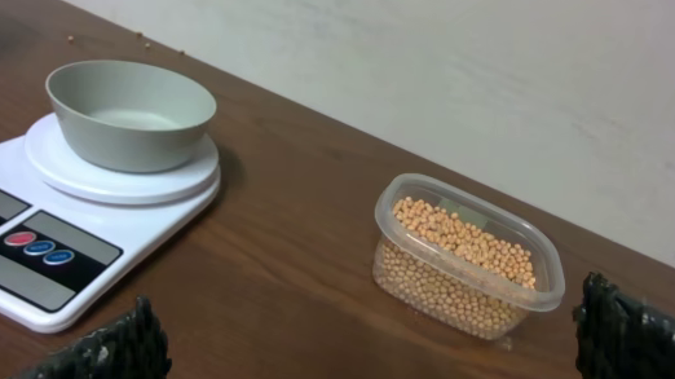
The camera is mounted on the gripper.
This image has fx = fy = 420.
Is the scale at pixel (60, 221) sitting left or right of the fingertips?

Left, judging by the image.

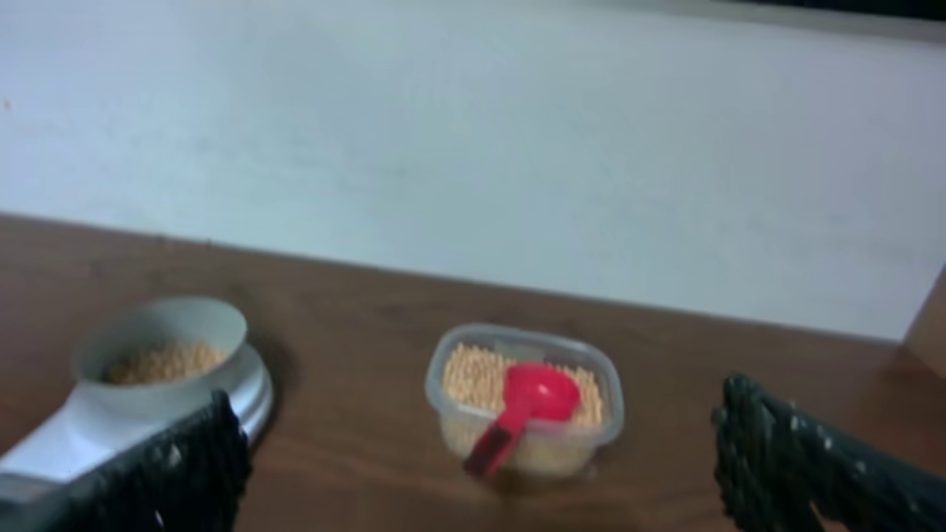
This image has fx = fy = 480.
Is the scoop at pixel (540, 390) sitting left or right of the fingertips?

Right, judging by the image.

